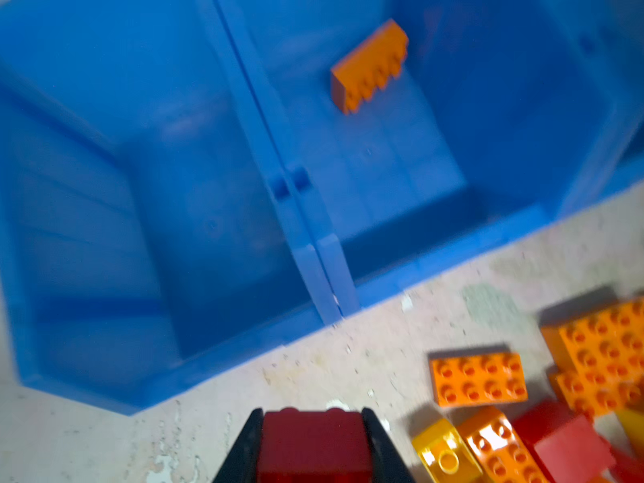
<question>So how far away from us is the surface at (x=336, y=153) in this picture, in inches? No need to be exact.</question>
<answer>9 inches.</answer>
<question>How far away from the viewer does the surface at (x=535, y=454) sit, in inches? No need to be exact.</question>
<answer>7 inches.</answer>
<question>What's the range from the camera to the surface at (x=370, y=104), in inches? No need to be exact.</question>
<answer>10 inches.</answer>
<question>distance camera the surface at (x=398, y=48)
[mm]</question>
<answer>225 millimetres.</answer>
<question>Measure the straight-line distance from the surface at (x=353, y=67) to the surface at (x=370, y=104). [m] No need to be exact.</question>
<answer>0.03 metres.</answer>
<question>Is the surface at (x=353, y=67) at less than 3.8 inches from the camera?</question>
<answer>No.</answer>
